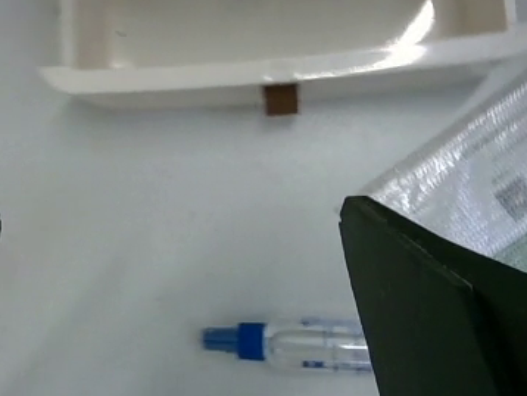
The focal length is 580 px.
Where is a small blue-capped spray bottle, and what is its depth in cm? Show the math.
Position in the image: (318, 343)
Edges: (286, 320), (286, 368)
Span in the image = 368 − 320 = 48 px
Physical span ≈ 3.0 cm
Distance = focal length × physical span / span in the image = 580 × 3.0 / 48 = 36.2 cm
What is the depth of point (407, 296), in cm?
10.6
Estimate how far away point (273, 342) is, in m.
0.363
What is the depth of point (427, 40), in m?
0.363
